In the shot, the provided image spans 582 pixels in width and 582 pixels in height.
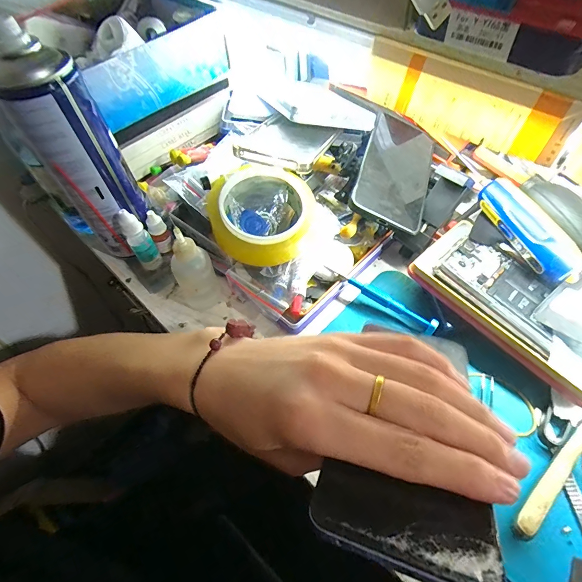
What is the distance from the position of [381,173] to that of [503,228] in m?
0.133

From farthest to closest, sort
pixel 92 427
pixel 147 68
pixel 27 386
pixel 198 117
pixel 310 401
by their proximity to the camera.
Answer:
pixel 92 427, pixel 198 117, pixel 147 68, pixel 27 386, pixel 310 401

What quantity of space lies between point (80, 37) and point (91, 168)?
138 mm

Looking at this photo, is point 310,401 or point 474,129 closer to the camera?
point 310,401

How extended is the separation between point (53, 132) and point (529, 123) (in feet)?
1.136

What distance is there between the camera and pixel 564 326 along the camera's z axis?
0.990 feet

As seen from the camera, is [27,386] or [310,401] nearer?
[310,401]

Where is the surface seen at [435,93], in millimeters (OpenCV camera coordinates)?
(112, -153, 271)

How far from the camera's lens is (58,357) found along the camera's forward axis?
30.4 cm

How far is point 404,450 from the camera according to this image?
0.148 metres

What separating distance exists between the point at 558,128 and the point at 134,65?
0.372 meters

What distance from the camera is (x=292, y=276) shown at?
34.8 centimetres

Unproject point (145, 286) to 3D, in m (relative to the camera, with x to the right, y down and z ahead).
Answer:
(-0.161, -0.006, 0.389)

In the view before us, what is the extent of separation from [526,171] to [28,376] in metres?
0.531

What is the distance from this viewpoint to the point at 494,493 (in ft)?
0.474

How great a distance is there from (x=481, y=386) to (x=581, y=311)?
110 millimetres

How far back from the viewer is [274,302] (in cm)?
33.7

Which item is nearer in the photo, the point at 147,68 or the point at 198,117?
the point at 147,68

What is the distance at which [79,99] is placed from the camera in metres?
0.291

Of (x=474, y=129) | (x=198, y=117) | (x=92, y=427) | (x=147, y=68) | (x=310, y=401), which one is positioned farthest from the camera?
(x=92, y=427)

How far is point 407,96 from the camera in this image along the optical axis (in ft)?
0.945

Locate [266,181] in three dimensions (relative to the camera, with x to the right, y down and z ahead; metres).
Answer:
(-0.025, -0.112, 0.356)

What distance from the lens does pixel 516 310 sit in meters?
0.313
